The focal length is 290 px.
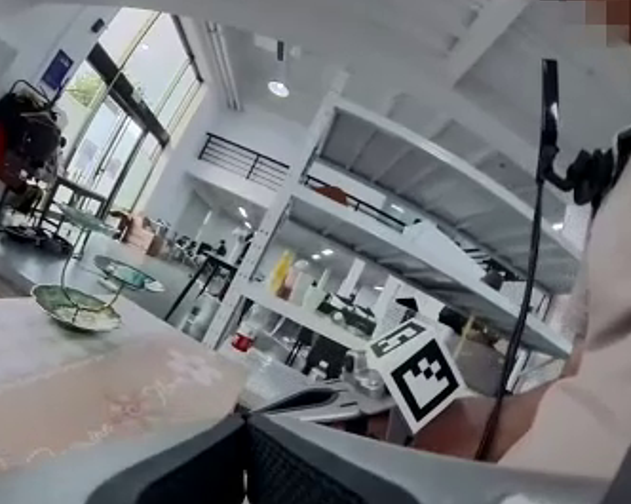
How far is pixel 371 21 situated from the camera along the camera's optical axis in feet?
5.547

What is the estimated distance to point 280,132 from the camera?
704.5 cm

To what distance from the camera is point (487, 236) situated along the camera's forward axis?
170.8cm

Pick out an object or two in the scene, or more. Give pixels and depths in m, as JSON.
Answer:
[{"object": "table", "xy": [25, 383], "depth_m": 0.284}]

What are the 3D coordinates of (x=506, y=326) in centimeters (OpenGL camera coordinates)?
(110.9, -39.9, -154.2)

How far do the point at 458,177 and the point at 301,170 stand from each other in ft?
2.370

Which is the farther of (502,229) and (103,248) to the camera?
(103,248)

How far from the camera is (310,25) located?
1.703 metres

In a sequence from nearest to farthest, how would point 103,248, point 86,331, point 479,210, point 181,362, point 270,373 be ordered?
point 86,331 → point 181,362 → point 270,373 → point 479,210 → point 103,248

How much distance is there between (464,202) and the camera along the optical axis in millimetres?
1483

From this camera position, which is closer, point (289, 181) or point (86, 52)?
point (289, 181)

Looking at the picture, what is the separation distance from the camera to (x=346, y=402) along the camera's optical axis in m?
0.240

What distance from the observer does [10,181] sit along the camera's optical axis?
1.761m

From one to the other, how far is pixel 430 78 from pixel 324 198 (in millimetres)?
1361

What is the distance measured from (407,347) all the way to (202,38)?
22.041 ft

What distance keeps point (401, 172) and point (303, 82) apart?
18.293ft

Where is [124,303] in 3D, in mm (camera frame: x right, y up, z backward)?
(-697, -186, -894)

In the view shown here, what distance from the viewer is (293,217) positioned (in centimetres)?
162.2
